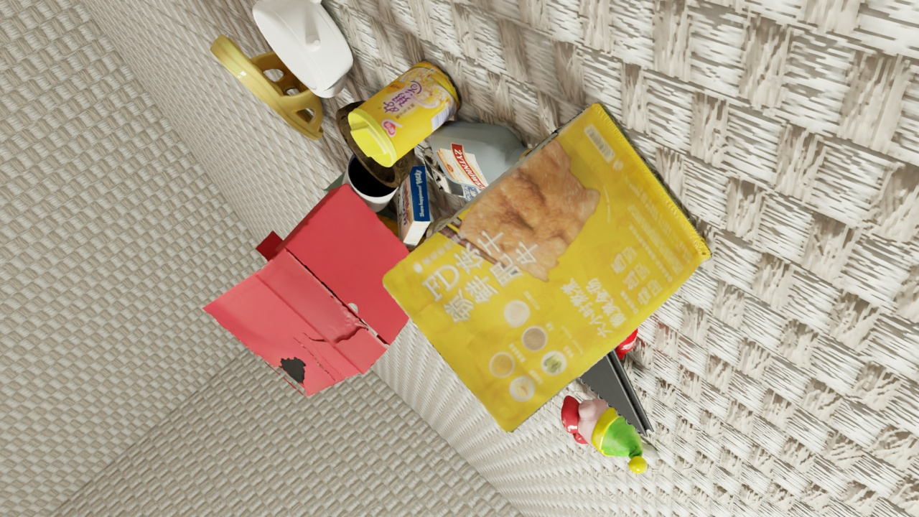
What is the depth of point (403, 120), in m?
0.65
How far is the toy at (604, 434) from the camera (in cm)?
94.5
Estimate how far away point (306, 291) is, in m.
0.87
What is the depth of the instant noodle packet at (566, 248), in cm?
53.7
